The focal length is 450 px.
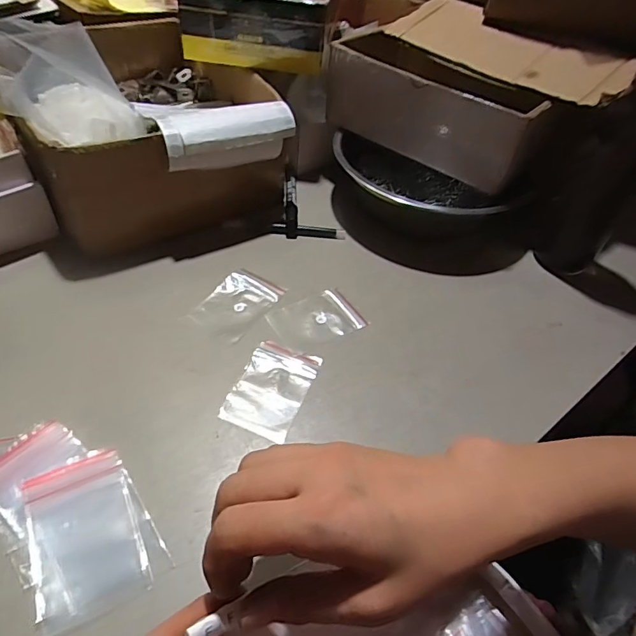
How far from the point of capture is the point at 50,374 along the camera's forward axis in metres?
0.38

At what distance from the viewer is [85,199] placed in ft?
1.41

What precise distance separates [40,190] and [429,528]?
18.71 inches

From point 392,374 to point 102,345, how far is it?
0.27 metres

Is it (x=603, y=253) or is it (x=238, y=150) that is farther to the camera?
(x=603, y=253)

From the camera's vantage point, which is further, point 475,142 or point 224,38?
point 224,38

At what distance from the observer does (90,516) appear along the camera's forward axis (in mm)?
301

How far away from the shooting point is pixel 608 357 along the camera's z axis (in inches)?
17.85

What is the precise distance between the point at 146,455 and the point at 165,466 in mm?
17

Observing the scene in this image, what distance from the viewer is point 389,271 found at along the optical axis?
19.43 inches

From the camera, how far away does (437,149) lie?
51.5cm

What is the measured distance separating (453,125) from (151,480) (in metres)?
0.45

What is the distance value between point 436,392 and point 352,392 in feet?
0.25

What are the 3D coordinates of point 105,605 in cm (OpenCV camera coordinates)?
(-12.6, 17.0, 26.7)

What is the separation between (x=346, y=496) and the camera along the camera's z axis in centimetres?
19.7

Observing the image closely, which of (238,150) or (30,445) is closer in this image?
(30,445)

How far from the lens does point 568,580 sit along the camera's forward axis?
2.266ft

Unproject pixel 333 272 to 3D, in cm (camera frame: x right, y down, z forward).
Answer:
(1.7, -5.0, 49.5)

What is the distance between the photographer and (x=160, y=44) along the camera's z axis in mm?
669

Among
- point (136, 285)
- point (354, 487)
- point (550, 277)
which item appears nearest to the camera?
point (354, 487)

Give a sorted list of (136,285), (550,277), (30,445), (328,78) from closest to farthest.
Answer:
(30,445), (136,285), (550,277), (328,78)

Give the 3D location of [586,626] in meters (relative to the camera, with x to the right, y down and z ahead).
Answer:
(0.381, 0.437, 0.640)

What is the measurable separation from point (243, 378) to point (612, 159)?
423 mm
